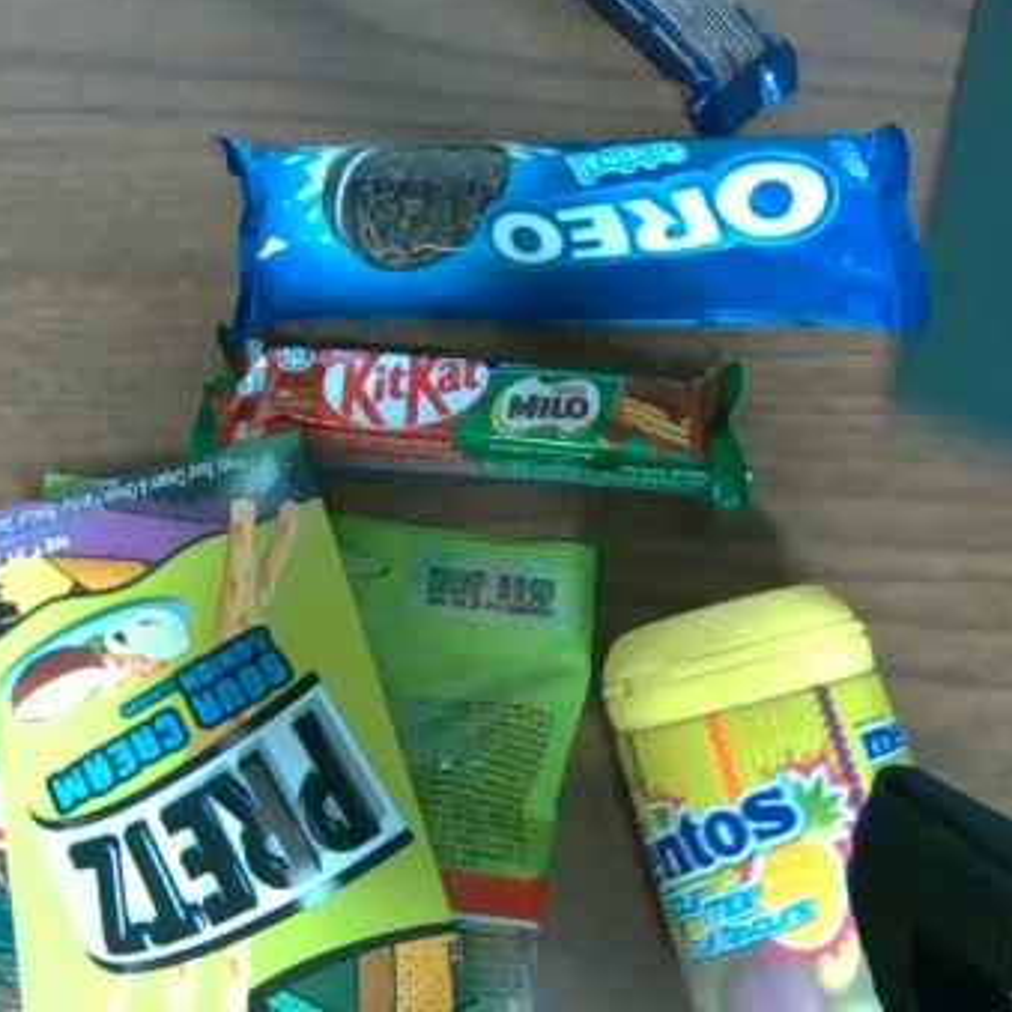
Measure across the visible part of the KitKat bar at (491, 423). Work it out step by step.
Actual size ≈ 13.5 cm
Opposite edges: (203, 409), (733, 436)
Size in the image = √((733 − 203)² + (436 − 409)²) = 531 px
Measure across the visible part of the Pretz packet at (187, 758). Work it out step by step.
Actual size ≈ 7.8 cm
Opposite edges: (1, 795), (385, 719)
Size in the image = √((385 − 1)² + (795 − 719)²) = 391 px
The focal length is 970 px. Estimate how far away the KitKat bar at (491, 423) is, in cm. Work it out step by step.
Distance from the camera = focal length × actual size / size in the image = 970 × 13.5 / 531 = 24.7 cm
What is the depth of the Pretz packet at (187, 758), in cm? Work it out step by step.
Distance from the camera = focal length × actual size / size in the image = 970 × 7.8 / 391 = 19.4 cm
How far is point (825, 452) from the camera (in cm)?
26.1
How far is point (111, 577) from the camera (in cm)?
21.5
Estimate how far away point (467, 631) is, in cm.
23.9
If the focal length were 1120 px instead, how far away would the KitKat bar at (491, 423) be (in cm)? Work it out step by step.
Distance from the camera = focal length × actual size / size in the image = 1120 × 13.5 / 531 = 28.5 cm
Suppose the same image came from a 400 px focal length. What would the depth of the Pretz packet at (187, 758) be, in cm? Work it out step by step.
Distance from the camera = focal length × actual size / size in the image = 400 × 7.8 / 391 = 8.0 cm
